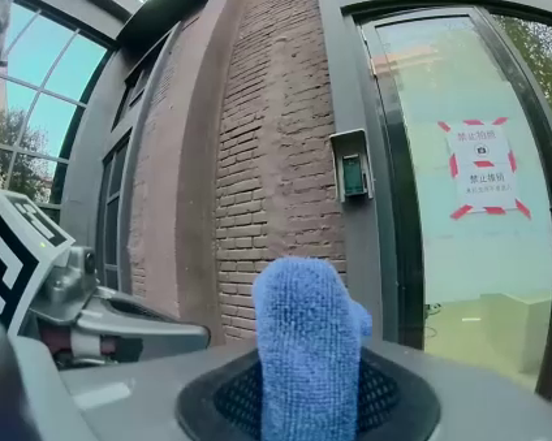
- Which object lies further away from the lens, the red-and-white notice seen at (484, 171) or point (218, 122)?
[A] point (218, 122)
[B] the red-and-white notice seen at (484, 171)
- A
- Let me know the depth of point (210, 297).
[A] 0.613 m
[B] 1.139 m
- B
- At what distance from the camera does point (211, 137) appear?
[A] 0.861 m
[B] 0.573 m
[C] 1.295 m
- C
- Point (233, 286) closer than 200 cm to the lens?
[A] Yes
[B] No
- A
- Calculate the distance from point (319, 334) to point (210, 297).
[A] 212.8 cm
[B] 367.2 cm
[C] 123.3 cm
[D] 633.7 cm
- C
